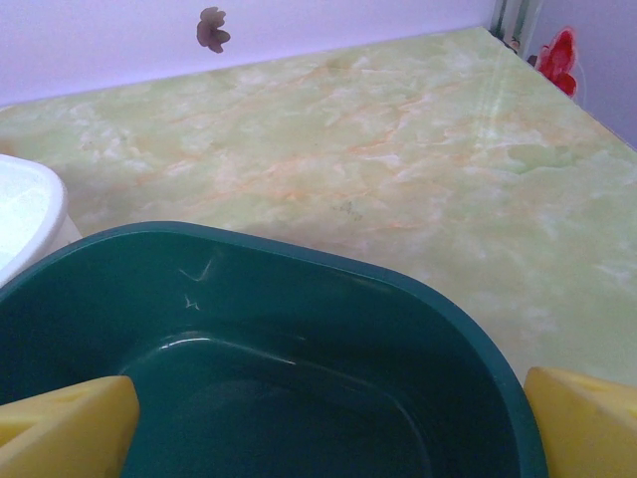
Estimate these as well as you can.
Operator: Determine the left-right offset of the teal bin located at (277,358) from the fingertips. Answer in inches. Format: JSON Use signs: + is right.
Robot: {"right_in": -0.8}
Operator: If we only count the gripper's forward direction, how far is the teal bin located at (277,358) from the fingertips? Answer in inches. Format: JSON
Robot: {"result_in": 2.3}
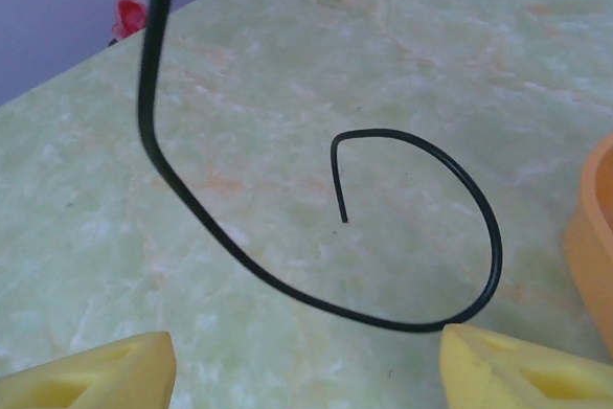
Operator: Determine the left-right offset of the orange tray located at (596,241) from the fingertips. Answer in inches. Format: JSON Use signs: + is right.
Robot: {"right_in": 5.0}
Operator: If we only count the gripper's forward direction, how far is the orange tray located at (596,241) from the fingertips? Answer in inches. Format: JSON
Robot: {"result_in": 3.1}
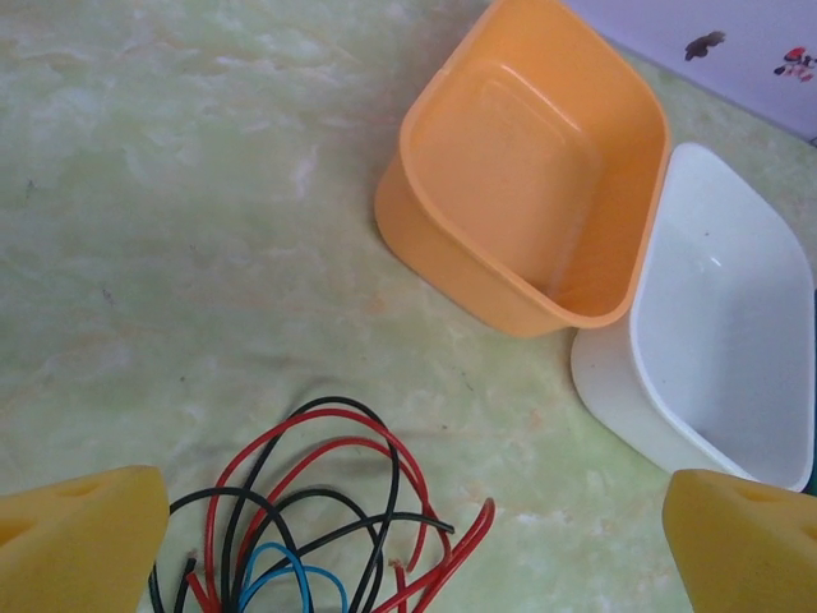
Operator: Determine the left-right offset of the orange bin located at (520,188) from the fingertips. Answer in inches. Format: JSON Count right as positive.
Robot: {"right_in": 3.0}
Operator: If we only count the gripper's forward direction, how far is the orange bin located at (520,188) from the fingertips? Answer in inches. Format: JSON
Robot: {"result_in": 11.7}
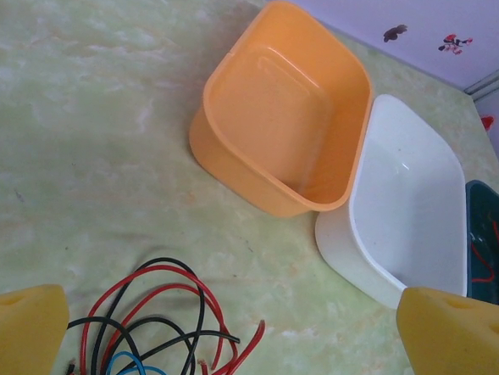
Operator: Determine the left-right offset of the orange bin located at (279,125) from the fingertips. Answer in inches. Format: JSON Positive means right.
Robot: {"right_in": 2.1}
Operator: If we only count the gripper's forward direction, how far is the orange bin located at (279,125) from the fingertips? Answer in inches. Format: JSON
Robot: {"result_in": 11.9}
